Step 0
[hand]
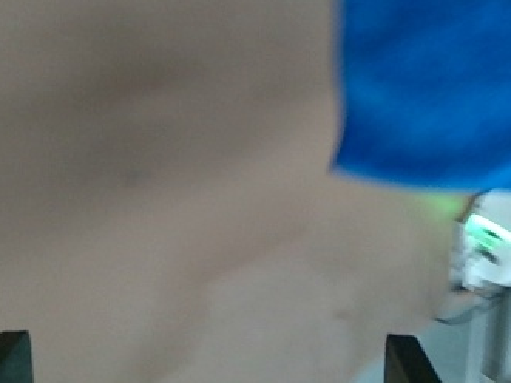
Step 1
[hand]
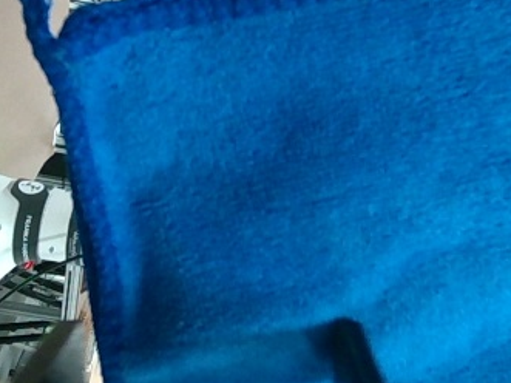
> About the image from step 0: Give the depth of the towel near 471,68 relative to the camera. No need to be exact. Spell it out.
forty-one centimetres
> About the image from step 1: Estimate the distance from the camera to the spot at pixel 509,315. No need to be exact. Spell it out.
seventeen centimetres
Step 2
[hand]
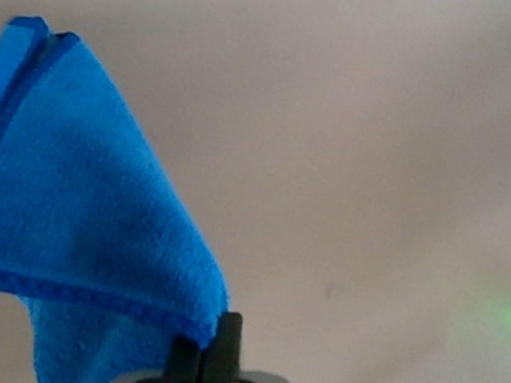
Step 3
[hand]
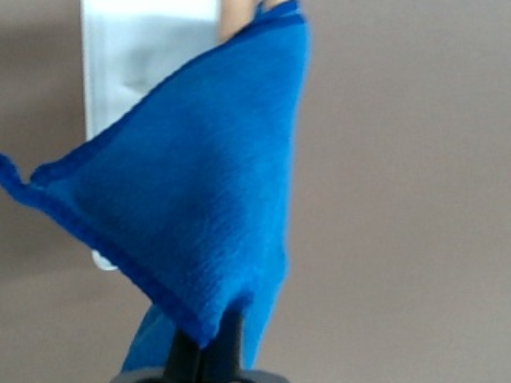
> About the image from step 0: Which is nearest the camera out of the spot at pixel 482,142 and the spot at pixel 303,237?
the spot at pixel 482,142
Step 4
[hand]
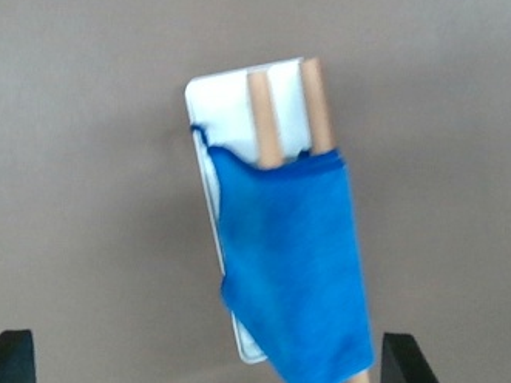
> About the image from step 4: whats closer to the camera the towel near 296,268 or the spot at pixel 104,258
the towel near 296,268
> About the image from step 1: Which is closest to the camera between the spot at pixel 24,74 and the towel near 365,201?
the towel near 365,201
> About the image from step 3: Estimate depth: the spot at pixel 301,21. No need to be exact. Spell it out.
twenty-six centimetres
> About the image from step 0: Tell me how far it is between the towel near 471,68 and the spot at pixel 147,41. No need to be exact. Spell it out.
thirty-one centimetres
